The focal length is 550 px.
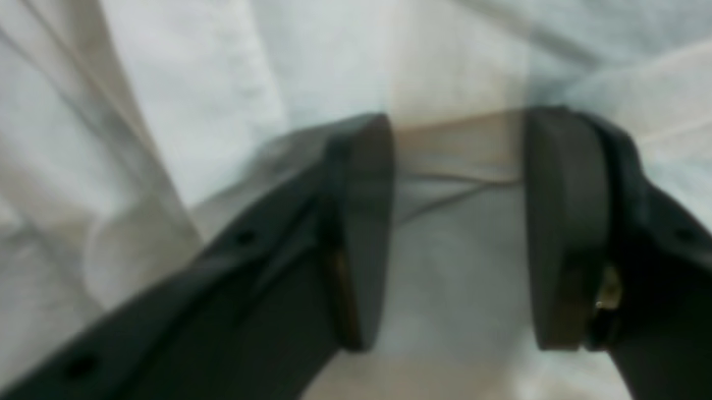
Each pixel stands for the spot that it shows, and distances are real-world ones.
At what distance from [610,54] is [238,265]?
8.0 centimetres

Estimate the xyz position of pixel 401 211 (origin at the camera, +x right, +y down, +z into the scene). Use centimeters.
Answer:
(1.0, 0.2, 11.7)

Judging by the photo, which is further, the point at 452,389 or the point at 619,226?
the point at 452,389

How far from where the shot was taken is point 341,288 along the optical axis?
0.308ft

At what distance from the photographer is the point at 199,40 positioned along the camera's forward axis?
0.371 ft

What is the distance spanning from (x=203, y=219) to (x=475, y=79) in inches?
2.49

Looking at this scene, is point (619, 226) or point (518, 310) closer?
point (619, 226)

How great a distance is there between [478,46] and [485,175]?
2.6cm

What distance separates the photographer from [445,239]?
116 mm

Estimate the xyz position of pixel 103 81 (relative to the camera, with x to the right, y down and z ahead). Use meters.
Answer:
(-0.050, -0.024, 0.126)

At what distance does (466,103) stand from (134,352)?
0.069 metres

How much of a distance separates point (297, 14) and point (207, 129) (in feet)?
0.095

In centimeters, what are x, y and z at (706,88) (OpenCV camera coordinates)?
(6.8, -2.2, 9.6)

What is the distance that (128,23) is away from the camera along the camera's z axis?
114mm

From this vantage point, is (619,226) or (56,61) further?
(56,61)

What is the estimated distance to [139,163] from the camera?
13.1 centimetres

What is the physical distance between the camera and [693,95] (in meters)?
0.097

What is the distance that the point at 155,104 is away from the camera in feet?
0.381

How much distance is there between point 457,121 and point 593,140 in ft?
0.100

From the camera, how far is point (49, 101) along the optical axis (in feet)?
0.429

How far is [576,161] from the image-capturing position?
0.082m
